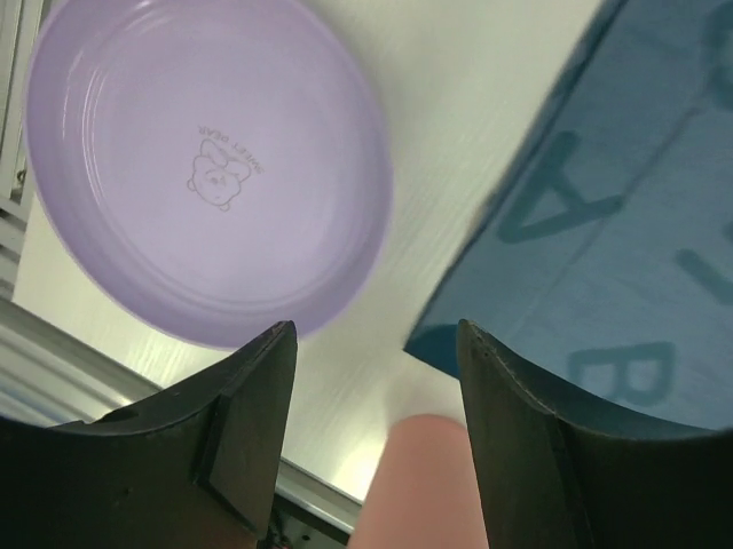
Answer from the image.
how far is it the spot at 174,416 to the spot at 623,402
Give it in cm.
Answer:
26.5
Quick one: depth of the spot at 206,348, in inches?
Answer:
10.9
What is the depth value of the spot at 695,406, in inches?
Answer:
10.0
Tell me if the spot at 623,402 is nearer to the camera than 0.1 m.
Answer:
no
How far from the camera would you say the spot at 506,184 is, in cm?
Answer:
22.4
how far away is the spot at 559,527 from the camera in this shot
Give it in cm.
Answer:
6.9
